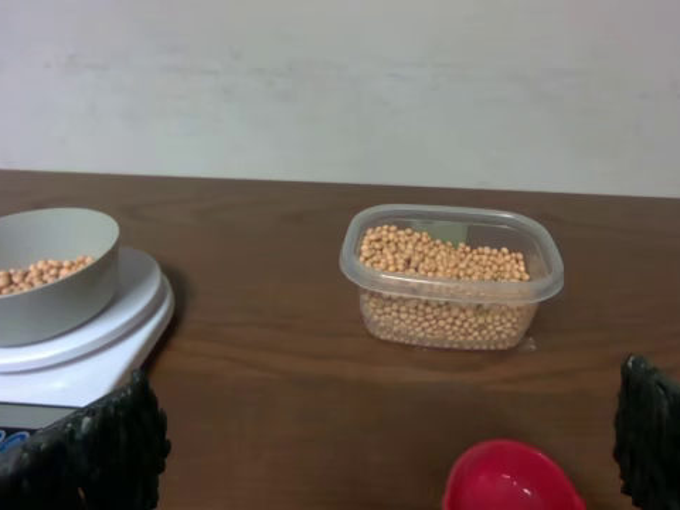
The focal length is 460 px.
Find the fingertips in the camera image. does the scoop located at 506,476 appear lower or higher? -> Lower
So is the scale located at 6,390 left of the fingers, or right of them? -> Left
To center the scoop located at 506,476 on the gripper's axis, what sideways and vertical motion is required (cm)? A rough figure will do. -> Right 7 cm and down 14 cm
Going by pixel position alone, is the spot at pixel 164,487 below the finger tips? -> Yes
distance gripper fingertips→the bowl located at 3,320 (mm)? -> 281 mm
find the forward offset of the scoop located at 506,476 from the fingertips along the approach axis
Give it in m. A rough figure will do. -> 0.10 m
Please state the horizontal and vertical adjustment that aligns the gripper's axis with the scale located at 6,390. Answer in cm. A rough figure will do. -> Left 23 cm and down 13 cm
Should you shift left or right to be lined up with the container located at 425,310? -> Right
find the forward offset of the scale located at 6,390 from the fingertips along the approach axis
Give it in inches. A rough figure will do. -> 6 in
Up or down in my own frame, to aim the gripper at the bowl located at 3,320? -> Down
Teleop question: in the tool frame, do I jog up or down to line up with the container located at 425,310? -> Down
